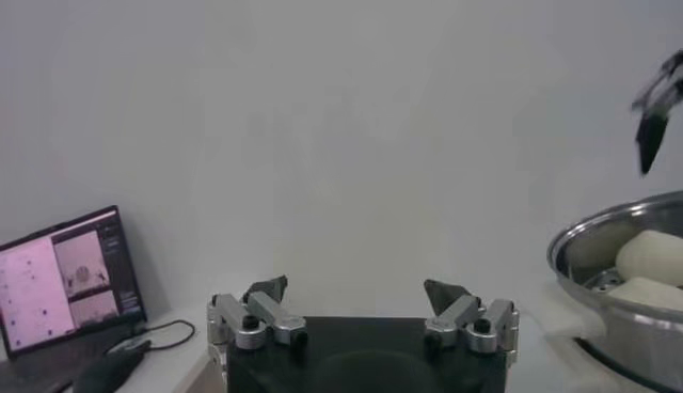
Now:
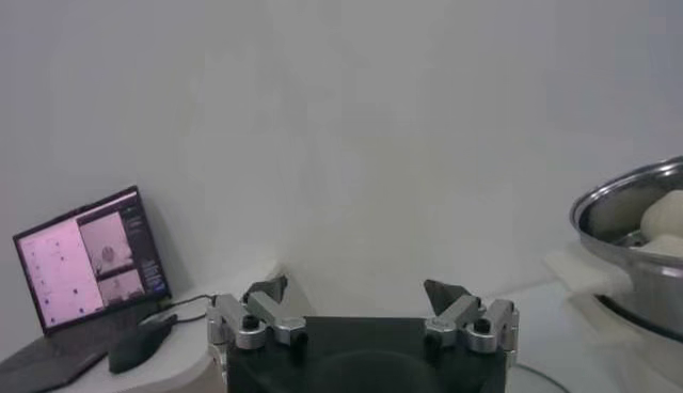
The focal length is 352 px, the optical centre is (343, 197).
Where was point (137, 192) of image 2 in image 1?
[116, 212]
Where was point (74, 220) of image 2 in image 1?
[48, 238]
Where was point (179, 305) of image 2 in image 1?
[154, 331]
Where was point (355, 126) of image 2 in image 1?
[341, 153]
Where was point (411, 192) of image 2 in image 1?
[394, 220]
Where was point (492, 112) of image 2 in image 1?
[475, 144]
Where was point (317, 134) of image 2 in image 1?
[302, 159]
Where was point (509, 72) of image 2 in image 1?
[492, 106]
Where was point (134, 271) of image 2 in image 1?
[110, 292]
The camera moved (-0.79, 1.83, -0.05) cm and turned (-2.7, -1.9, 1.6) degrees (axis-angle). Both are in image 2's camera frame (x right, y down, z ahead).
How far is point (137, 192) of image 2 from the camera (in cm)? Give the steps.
Same point in image 1: (116, 212)
Lens distortion: small
Corrected for the turn = (116, 212) rotated by (2.7, 1.9, -1.6) degrees = (133, 201)
Parallax in y = 201 - 192 = 9 px, too small to triangulate
Depth: about 74.7 cm
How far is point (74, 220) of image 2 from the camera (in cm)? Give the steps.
Same point in image 1: (48, 238)
Lens distortion: small
Corrected for the turn = (48, 238) rotated by (2.7, 1.9, -1.6) degrees = (70, 228)
Parallax in y = 228 - 220 = 8 px, too small to triangulate
Depth: about 78.8 cm
